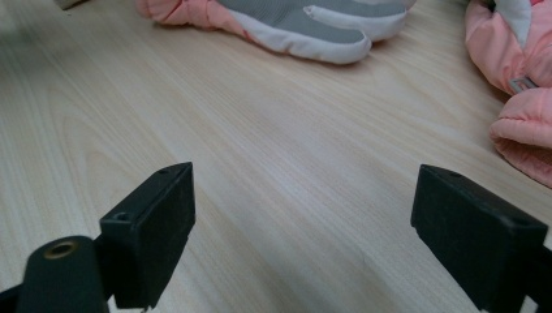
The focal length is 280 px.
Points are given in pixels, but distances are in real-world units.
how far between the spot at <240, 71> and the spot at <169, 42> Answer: Around 7.6 centimeters
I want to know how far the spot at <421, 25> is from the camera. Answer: Around 21.9 centimeters
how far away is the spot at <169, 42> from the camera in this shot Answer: Around 23.4 centimeters
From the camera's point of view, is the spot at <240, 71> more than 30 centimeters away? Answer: No
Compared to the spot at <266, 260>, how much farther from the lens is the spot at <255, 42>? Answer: Around 8.9 centimeters
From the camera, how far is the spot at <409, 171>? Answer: Around 15.0 centimeters
